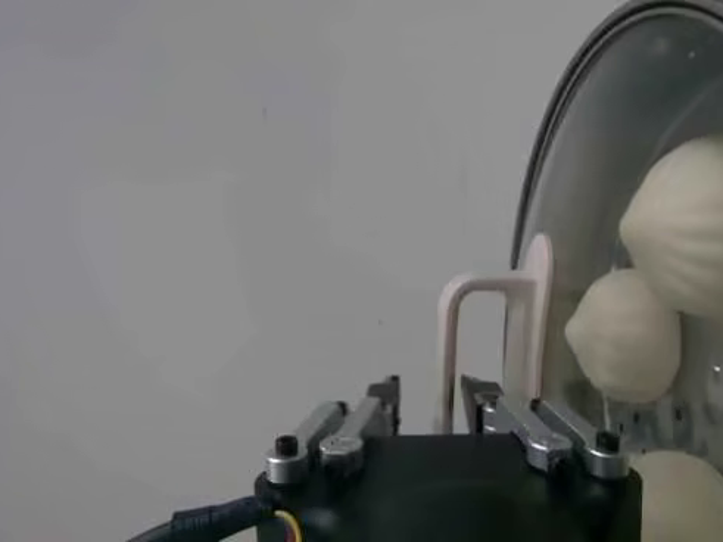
Camera distance of the baozi seen at [714, 223] in centimeters? -> 18.3 centimetres.
Camera distance of the surface at [87, 130] in centimeters? -> 58.5 centimetres.
Camera distance of the surface at [108, 67] in centimeters? -> 57.1 centimetres.
Camera distance of the surface at [21, 218] in centimeters? -> 61.2 centimetres.
Camera distance of the surface at [234, 174] in centimeters? -> 56.5 centimetres.
